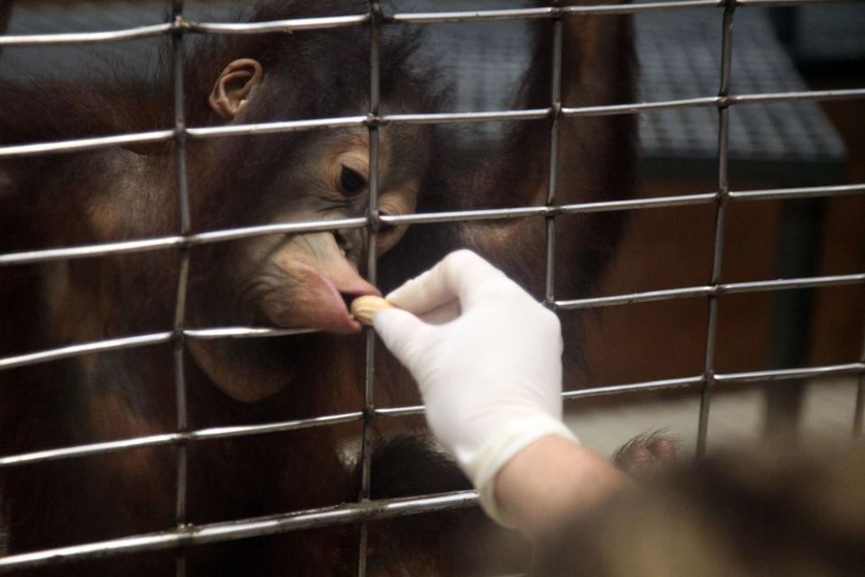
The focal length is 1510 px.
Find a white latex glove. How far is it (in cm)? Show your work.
Position in the image: (478, 363)
Edges: (441, 263), (508, 523)
Size in pixels = √((508 − 441)² + (523 − 263)²) = 268 px
Actual size ≈ 16.0 cm
Distance = focal length × actual size ÷ size in pixels = 1510 × 16.0 ÷ 268 = 90.1 cm
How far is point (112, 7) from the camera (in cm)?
115.2
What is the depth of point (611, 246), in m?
1.31
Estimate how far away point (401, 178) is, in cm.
123.8
